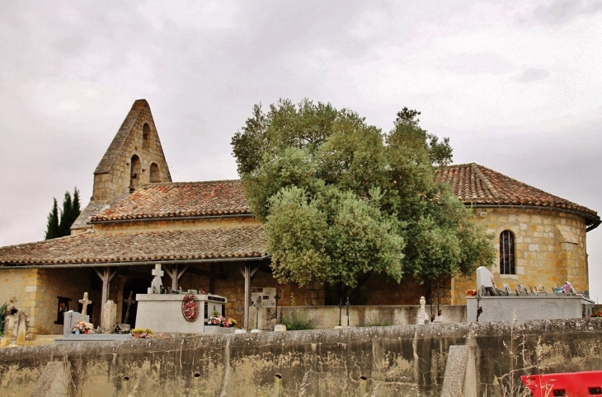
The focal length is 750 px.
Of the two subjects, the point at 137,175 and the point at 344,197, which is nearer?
the point at 344,197

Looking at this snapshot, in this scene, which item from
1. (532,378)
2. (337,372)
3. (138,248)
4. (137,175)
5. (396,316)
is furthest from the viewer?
(137,175)

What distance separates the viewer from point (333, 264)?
74.1ft

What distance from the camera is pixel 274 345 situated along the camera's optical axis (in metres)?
11.0

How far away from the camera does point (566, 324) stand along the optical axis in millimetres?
9070

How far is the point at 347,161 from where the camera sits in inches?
955

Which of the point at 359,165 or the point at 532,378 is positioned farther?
the point at 359,165

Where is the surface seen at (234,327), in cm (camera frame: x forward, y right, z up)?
(2339, -208, -404)

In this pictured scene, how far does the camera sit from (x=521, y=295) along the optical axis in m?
16.0

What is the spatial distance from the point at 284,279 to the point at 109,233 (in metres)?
11.2

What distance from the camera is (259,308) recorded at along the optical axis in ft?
81.8

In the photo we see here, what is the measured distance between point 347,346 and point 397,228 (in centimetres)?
1329

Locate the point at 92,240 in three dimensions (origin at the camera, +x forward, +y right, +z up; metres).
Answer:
(30.58, -8.53, -1.74)

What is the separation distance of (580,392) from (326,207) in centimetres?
1514

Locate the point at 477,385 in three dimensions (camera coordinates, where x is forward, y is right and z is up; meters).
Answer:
(9.27, 2.19, -2.32)

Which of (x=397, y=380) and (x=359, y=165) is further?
(x=359, y=165)

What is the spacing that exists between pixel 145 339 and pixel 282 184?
12083mm

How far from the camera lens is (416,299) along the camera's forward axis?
26.1 m

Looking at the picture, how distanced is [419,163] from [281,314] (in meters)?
6.68

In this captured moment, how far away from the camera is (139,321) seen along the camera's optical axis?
68.5ft

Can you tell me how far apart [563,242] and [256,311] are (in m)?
11.1

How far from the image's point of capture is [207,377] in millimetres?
11484

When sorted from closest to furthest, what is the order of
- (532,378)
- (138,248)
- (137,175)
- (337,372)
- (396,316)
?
1. (532,378)
2. (337,372)
3. (396,316)
4. (138,248)
5. (137,175)
